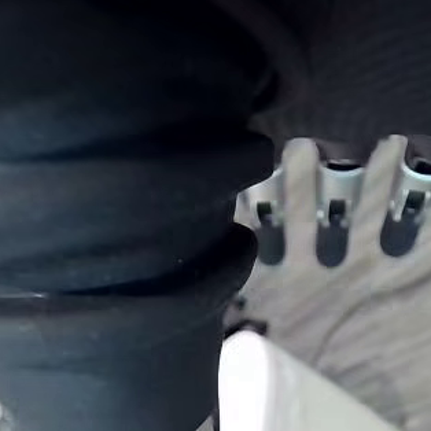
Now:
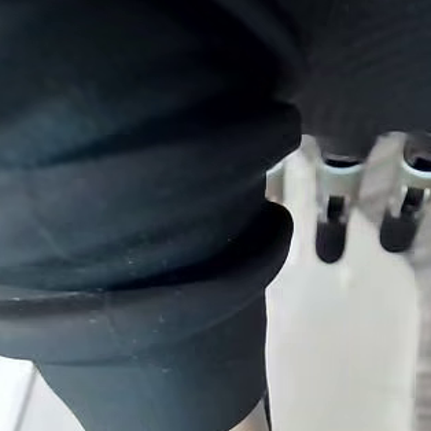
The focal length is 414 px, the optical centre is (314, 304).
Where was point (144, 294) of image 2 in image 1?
on the gripper
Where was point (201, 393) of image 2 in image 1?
on the gripper
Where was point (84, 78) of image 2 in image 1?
on the gripper
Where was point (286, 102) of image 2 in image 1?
on the gripper
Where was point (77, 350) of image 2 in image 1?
on the gripper
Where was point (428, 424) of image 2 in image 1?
out of view
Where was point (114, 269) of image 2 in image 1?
on the gripper
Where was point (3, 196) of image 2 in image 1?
on the gripper
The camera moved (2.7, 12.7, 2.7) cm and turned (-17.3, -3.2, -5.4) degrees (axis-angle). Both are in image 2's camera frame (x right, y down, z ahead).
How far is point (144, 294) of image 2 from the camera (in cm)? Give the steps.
Same point in image 1: it moves with the camera, so can't triangulate
Depth ≈ 6.4 cm
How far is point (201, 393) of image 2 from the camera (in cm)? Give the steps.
Same point in image 1: it moves with the camera, so can't triangulate
Depth ≈ 8.3 cm
